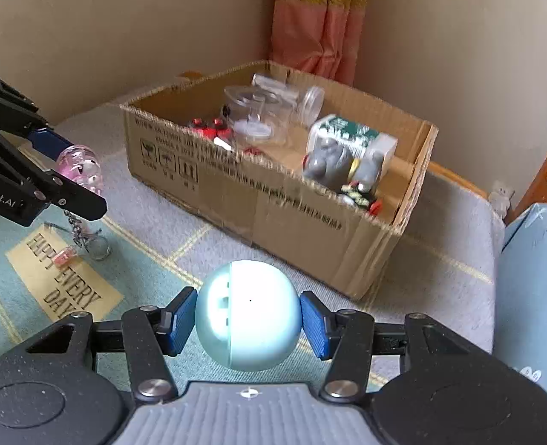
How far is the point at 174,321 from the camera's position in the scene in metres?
0.10

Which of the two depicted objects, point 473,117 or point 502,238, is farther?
point 473,117

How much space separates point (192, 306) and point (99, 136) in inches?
12.51

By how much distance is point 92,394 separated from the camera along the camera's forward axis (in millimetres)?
48

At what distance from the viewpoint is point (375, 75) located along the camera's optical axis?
966mm

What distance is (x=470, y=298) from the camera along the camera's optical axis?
25.6cm

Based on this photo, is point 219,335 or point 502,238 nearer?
point 219,335

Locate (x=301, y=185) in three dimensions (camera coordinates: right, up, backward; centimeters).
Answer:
(1.8, 2.3, -19.8)

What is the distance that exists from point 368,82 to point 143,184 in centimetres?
94.9

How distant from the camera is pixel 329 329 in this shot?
0.325 ft

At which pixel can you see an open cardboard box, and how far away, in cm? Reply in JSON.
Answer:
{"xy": [281, 207], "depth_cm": 21.6}

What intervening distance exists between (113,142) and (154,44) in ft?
0.94

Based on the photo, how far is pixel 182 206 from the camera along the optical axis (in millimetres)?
277

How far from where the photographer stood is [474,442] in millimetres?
36

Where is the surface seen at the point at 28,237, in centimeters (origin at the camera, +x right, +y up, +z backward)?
(-21.9, -1.3, -22.4)

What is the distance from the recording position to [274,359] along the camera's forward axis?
120mm

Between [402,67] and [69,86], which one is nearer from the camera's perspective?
[69,86]

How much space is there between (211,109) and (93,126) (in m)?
0.16
